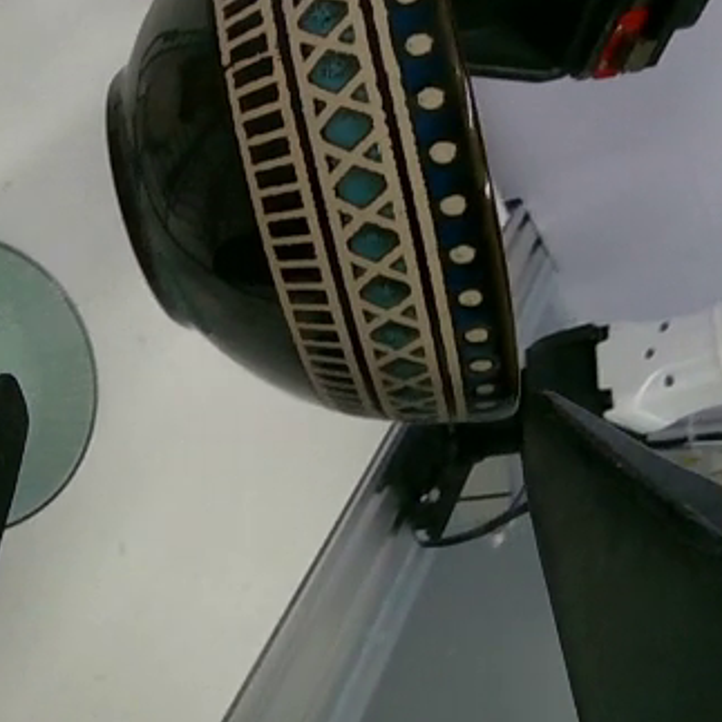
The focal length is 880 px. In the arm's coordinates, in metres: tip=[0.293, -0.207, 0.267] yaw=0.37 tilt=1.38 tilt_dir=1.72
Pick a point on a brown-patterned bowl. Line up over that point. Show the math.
Brown-patterned bowl: at (300, 164)
Where the gripper would land: (270, 406)
Error right in the picture ≈ -0.022 m (measured in the arm's xy plane; from this camera angle, the point appears right of the landing spot)
Error up in the picture ≈ 0.027 m
Picture right, in the arm's axes = (cos(yaw), sin(yaw)) = (cos(0.37), sin(0.37)) = (0.932, 0.362)
Picture up, in the arm's axes = (-sin(yaw), cos(yaw)) = (-0.362, 0.932)
Move = error right × picture right + error up × picture up = -0.022 × (0.932, 0.362) + 0.027 × (-0.362, 0.932) = (-0.030, 0.017) m
New position = tip + move = (0.293, -0.207) + (-0.030, 0.017) = (0.263, -0.190) m
Length of the move = √((-0.030)² + 0.017²) = 0.034 m
Already lined up (within 0.02 m)? 0.034 ≥ 0.02, so no
